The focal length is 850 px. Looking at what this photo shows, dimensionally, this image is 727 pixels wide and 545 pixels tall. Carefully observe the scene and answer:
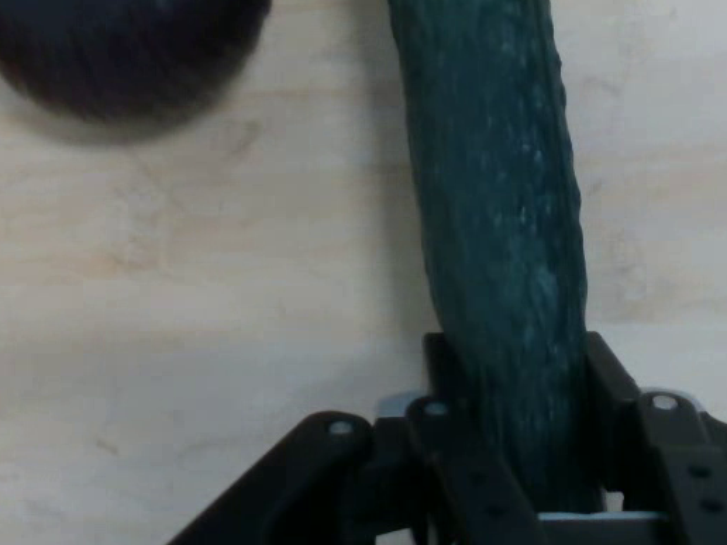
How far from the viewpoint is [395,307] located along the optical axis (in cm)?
22.9

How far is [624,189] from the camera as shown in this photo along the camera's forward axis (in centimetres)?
23.5

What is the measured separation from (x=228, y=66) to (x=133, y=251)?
0.057 m

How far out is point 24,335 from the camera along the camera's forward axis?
0.761 feet

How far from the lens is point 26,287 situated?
236mm

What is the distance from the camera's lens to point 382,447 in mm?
147

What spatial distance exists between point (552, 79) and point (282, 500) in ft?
0.339

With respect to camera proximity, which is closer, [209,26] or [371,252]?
[209,26]

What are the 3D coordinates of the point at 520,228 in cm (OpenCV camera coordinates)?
(3.1, -0.9, 17.0)

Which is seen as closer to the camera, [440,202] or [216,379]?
[440,202]

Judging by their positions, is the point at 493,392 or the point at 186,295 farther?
the point at 186,295

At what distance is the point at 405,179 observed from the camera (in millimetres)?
239

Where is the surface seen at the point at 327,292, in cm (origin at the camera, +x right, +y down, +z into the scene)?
(-1.0, 0.5, 23.1)

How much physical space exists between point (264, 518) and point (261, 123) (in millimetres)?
150

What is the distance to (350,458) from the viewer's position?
0.450ft

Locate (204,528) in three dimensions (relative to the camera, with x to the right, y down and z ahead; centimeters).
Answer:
(-2.1, 3.5, 11.6)

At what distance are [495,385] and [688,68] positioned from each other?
127 mm

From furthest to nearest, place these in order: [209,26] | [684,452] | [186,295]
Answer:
[186,295], [209,26], [684,452]

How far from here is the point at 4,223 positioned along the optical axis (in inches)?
9.49

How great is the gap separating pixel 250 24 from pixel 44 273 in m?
0.088

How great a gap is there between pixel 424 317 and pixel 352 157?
0.051 m

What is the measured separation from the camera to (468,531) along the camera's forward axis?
106 millimetres

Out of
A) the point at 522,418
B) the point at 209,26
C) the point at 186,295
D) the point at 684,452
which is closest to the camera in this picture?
the point at 684,452
